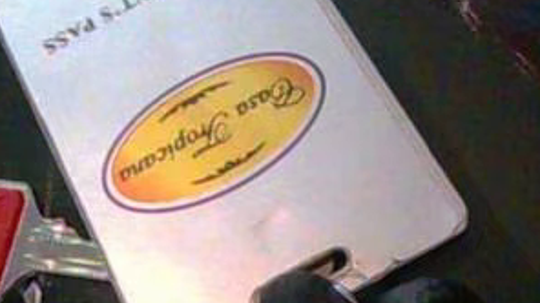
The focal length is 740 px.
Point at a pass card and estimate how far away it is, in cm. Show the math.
Location: (221, 112)
Edges: (71, 189), (353, 34)
Apparent span = √((353 − 71)² + (189 − 34)²) = 322 px
Physical span ≈ 5.6 cm
Distance from the camera = focal length × physical span / apparent span = 740 × 5.6 / 322 = 12.9 cm
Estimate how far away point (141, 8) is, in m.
0.138
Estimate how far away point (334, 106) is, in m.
0.122
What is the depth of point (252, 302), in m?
0.113
